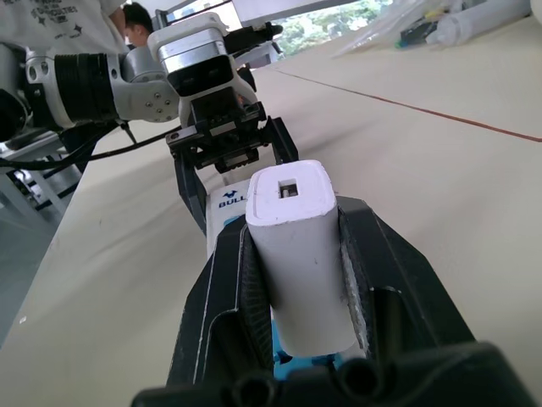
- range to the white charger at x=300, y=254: 80 mm
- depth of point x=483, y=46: 429 mm
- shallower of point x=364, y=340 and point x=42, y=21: point x=364, y=340
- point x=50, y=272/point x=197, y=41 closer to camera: point x=197, y=41
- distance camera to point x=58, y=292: 258 mm
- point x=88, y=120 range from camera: 288 mm
